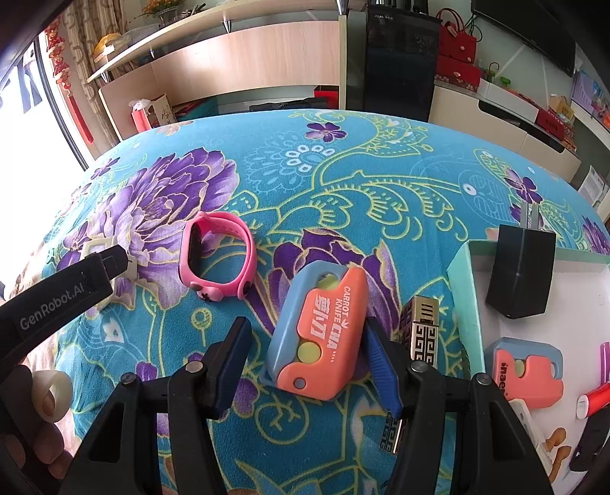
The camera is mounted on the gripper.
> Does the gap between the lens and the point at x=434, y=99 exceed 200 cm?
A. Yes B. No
B.
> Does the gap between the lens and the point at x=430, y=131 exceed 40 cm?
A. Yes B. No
B.
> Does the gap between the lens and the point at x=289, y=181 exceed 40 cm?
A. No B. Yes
A.
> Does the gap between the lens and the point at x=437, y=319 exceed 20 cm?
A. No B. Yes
A.
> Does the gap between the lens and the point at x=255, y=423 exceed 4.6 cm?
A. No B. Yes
B.
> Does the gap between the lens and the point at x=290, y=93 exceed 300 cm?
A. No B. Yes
A.
